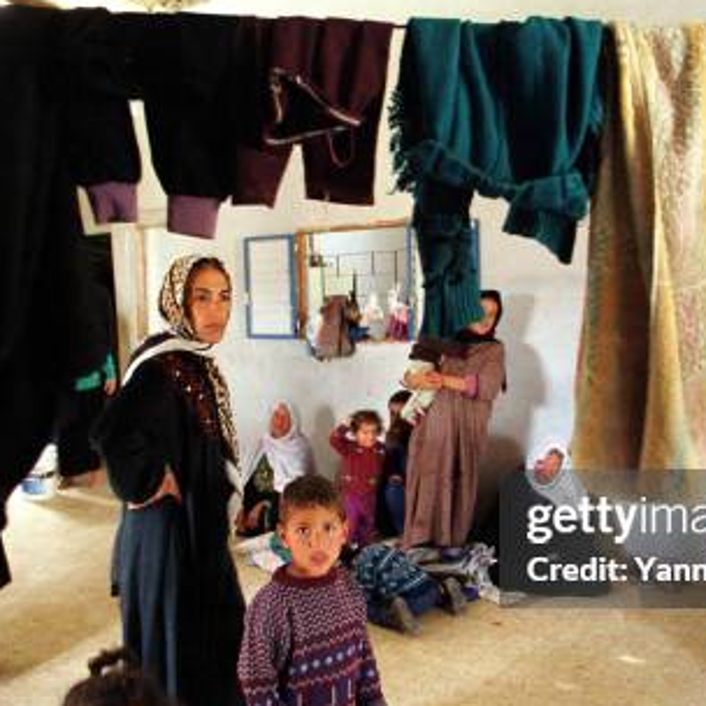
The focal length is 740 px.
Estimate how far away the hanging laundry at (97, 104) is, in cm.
99.2
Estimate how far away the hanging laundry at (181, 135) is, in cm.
103.6
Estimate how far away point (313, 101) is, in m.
1.053
